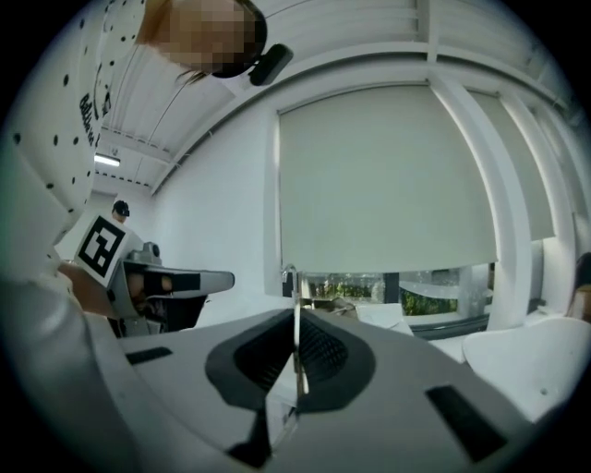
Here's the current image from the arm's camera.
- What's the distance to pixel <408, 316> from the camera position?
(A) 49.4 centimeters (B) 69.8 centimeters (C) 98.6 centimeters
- (C) 98.6 centimeters
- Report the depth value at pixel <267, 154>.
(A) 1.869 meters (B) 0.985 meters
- (B) 0.985 meters
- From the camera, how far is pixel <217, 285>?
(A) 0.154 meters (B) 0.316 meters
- (A) 0.154 meters
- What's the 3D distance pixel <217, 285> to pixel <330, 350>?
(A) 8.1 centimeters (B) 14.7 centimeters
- (B) 14.7 centimeters
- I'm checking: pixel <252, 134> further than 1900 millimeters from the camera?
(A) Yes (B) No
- (B) No
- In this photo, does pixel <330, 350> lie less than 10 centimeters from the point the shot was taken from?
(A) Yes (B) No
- (A) Yes
